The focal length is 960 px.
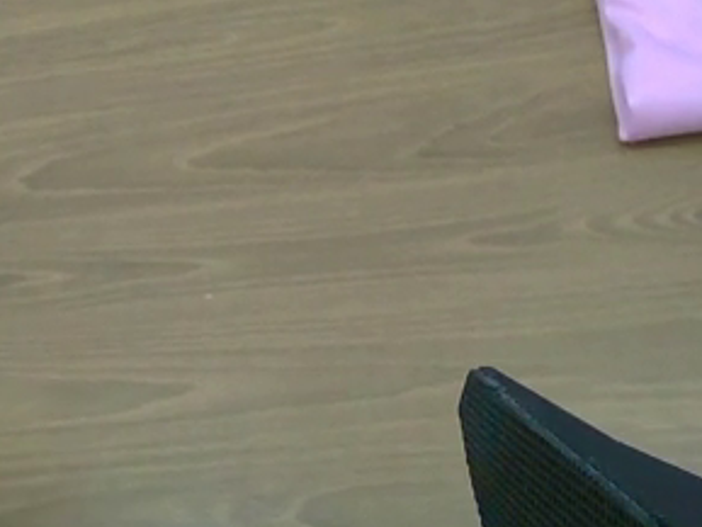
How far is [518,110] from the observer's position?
545 millimetres

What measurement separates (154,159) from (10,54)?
0.154 meters

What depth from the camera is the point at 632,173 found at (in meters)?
0.515

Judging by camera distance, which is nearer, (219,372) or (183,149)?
(219,372)

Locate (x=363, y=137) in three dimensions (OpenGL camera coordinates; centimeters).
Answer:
(0.6, 7.2, -55.1)

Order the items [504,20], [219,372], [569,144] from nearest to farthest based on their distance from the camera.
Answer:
[219,372] → [569,144] → [504,20]

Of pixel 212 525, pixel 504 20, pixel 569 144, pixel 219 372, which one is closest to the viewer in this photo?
pixel 212 525

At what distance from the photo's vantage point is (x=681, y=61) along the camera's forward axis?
51.0 centimetres

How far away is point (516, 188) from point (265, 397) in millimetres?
173

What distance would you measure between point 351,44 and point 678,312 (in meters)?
0.247

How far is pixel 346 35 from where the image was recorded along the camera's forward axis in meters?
0.593

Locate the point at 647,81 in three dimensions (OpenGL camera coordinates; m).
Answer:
(0.148, 0.092, -0.508)

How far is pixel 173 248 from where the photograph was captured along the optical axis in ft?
1.747

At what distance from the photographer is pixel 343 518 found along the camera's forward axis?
44.5 cm

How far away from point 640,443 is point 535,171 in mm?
155

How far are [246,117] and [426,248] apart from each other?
5.63 inches

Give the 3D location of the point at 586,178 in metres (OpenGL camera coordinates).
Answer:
(0.121, 0.044, -0.517)

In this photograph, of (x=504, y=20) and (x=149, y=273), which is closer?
(x=149, y=273)

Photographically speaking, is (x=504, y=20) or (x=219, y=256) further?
(x=504, y=20)

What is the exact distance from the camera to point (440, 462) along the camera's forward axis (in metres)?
0.453

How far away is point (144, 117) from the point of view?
584mm

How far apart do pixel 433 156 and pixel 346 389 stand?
0.474ft

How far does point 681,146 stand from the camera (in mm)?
518
